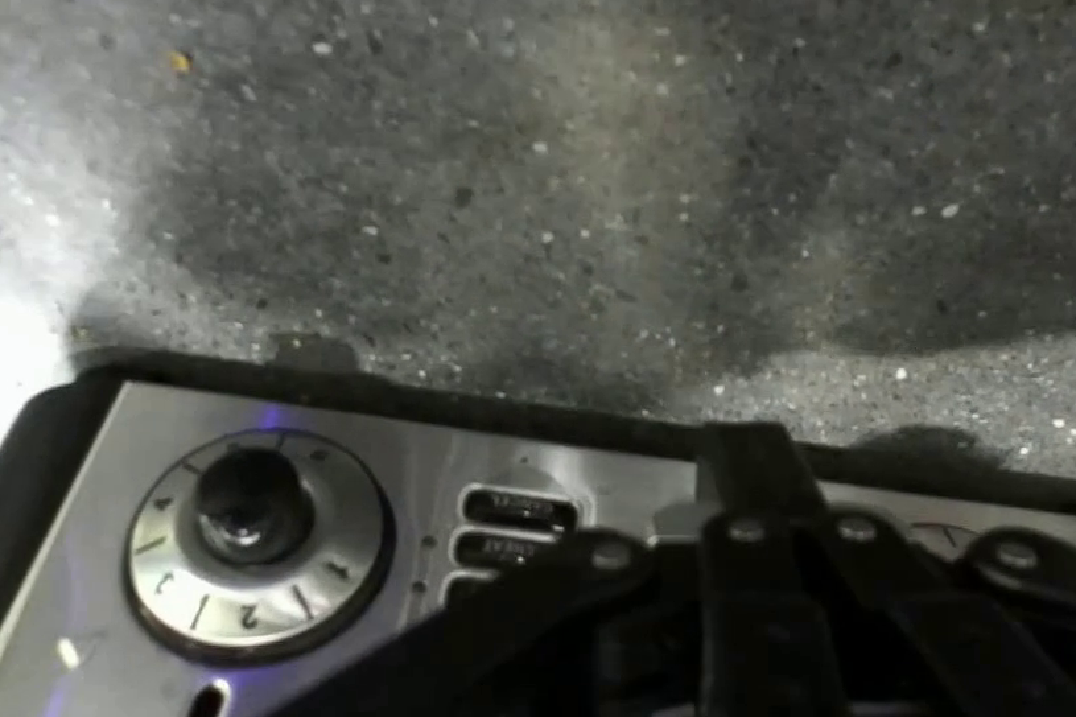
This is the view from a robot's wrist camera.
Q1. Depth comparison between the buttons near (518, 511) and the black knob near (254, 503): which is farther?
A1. buttons

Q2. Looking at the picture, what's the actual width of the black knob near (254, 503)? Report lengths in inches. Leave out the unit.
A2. 0.8

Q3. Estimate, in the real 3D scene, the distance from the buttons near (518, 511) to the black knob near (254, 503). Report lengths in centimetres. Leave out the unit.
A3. 5.7

